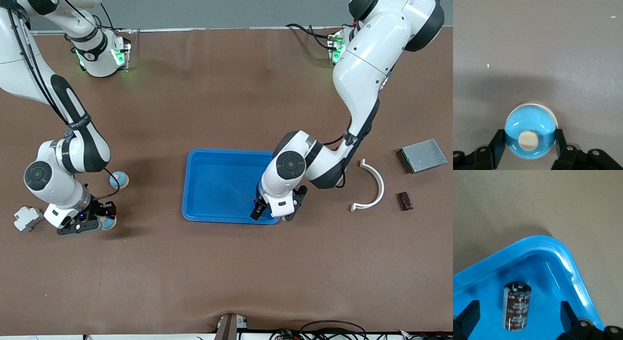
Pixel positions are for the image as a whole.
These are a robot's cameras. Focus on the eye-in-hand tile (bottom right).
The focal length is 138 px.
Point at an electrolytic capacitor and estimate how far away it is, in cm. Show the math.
Position in the image: (517, 306)
Edge pixels: (515, 331), (517, 282)
Size in pixels = sqrt((517 - 515)^2 + (331 - 282)^2) = 49 px
Physical size: about 5.2 cm
Distance from the camera = focal length * physical size / size in pixels = 138 * 5.2 / 49 = 14.6 cm
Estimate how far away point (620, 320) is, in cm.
19.2
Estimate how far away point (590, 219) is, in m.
0.156
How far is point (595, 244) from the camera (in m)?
0.164
